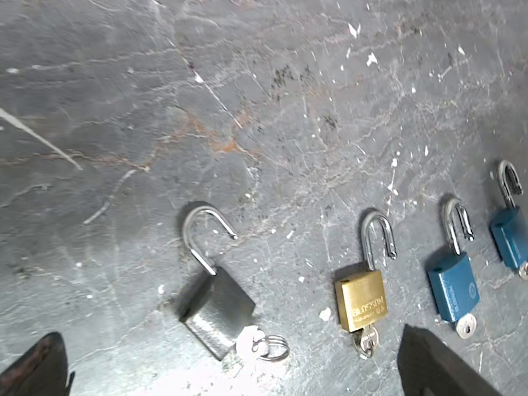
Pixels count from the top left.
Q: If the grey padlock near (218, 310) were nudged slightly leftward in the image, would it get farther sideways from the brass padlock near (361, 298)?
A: yes
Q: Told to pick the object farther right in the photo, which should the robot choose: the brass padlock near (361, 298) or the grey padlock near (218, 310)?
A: the brass padlock
